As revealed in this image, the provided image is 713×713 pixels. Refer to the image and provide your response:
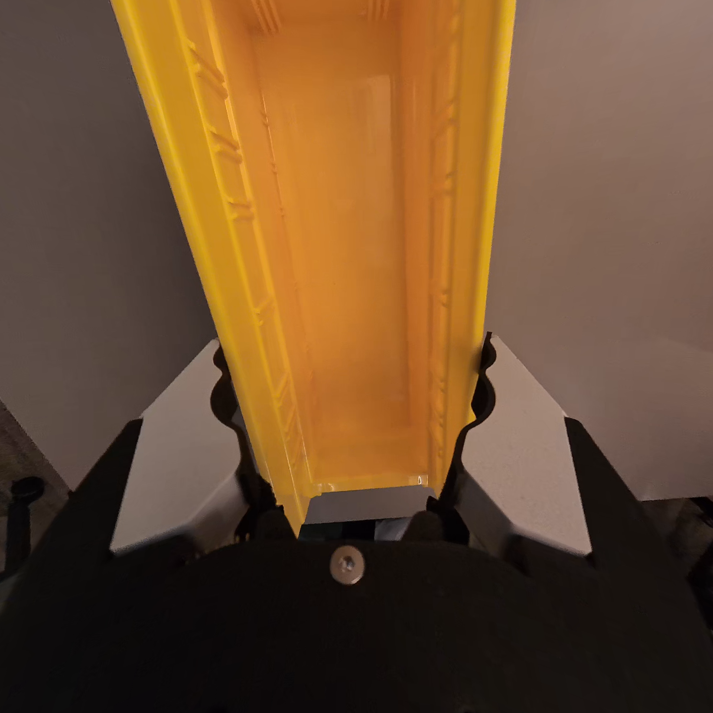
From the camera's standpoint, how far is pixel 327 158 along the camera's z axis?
0.589ft

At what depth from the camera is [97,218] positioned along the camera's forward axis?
0.798 ft

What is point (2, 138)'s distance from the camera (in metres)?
0.218

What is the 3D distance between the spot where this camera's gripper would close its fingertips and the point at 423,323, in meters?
0.048

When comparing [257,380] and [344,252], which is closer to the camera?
[257,380]

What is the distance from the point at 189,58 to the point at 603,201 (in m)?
0.295

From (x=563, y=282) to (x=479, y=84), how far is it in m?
0.228

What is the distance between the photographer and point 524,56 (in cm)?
20.3

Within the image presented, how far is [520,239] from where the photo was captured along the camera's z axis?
0.839 ft

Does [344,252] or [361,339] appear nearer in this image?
[344,252]

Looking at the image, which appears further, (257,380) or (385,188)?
(385,188)

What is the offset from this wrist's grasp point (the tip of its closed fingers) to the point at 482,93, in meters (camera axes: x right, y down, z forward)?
(0.042, -0.073, -0.053)

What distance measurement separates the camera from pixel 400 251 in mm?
202

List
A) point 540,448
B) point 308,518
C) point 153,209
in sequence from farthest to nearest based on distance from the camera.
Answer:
1. point 308,518
2. point 153,209
3. point 540,448

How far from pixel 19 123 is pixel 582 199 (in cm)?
42.8

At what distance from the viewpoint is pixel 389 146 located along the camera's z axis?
6.94 inches

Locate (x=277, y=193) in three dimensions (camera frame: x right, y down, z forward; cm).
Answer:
(-4.8, -9.9, 18.1)

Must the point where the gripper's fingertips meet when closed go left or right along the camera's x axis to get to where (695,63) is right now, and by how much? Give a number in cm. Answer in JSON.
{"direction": "right", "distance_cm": 23.3}

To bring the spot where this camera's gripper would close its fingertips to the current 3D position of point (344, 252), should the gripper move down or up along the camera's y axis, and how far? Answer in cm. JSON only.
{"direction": "up", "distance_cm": 5.6}

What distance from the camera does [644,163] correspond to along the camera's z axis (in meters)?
0.231

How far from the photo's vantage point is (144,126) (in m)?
0.217

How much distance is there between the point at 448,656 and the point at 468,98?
0.148 m

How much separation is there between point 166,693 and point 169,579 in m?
0.014

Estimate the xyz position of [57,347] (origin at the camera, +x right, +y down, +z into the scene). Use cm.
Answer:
(-29.4, -0.9, 29.4)

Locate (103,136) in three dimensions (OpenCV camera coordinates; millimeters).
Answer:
(-186, -161, 219)

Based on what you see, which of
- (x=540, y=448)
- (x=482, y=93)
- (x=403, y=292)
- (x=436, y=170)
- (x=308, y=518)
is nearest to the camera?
(x=540, y=448)

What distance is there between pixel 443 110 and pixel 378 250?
89mm
